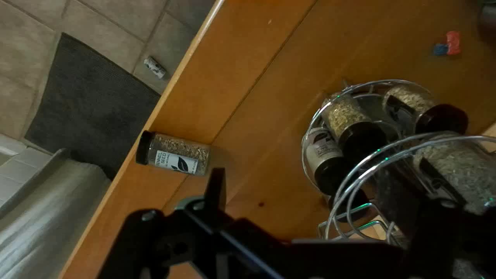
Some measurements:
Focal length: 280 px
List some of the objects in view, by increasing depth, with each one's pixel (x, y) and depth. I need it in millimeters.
1. glass spice jar: [354, 132], 285 mm
2. glass spice jar: [411, 106], 290 mm
3. glass spice jar: [328, 165], 301 mm
4. glass spice jar: [162, 150], 351 mm
5. white printed cylinder: [150, 62], 1096 mm
6. dark gray mat: [90, 107], 1188 mm

